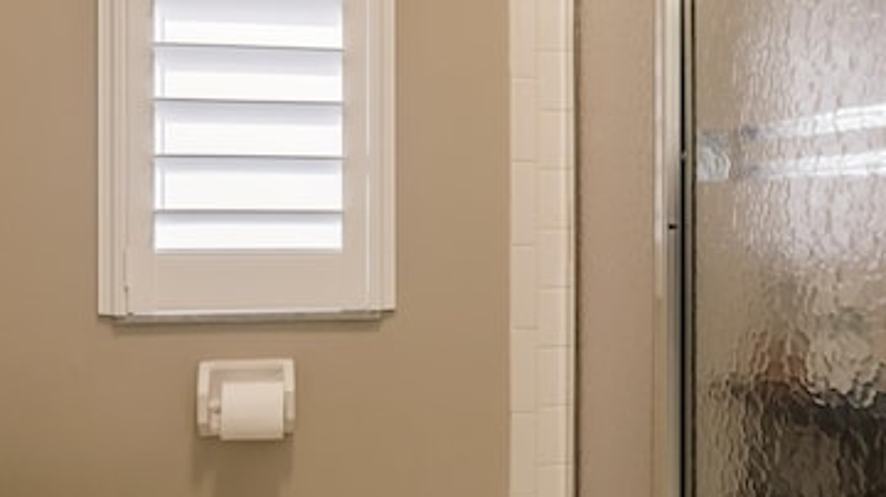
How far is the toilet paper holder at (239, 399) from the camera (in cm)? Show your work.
Opposite edges: (196, 398), (295, 398)
Real size ~ 15.3 cm
Size in the image = 295 - 196 = 99 px
Focal length ~ 880 px
Depth = focal length * real size / size in the image = 880 * 15.3 / 99 = 136.0 cm
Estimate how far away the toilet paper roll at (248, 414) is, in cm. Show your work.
Opposite edges: (219, 410), (286, 410)
Real size ~ 10.0 cm
Size in the image = 286 - 219 = 67 px
Depth = focal length * real size / size in the image = 880 * 10.0 / 67 = 131.3 cm
